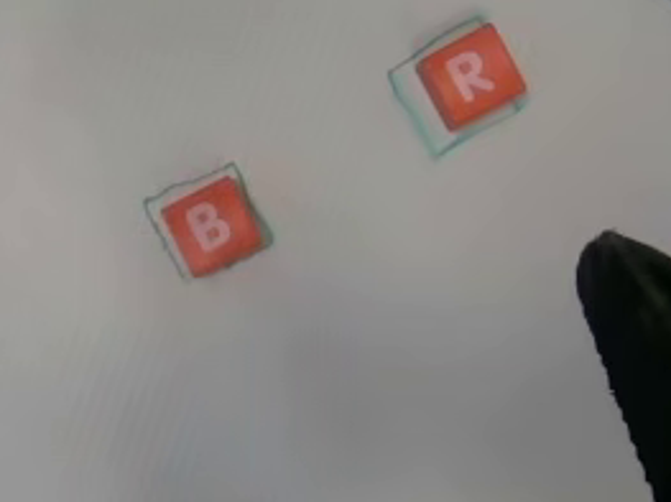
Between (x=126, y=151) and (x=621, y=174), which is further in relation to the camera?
(x=621, y=174)

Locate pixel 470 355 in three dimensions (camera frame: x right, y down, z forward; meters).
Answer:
(0.052, 0.042, 0.339)

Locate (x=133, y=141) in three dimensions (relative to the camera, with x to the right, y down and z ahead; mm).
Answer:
(-81, -44, 324)

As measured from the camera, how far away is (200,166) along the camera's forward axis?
1.073 ft

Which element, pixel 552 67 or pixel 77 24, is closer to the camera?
pixel 77 24

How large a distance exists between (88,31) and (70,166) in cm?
5.5

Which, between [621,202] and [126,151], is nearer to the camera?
[126,151]

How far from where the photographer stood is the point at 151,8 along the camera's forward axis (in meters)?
0.33

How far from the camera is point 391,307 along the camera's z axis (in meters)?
0.34

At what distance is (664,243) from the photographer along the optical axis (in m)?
0.35

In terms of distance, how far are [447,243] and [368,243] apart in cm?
3.1

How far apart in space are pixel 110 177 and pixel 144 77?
1.65 inches

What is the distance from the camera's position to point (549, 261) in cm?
34.3

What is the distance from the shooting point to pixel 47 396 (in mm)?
319

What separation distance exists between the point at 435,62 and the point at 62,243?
16.0 centimetres

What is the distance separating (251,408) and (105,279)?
79 millimetres

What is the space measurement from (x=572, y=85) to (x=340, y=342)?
0.14m

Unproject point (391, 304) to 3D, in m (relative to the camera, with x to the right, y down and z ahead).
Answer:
(0.021, 0.022, 0.335)

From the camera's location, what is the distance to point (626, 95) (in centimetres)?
34.7

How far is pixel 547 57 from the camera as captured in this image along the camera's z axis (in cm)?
34.3

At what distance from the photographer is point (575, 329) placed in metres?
0.34
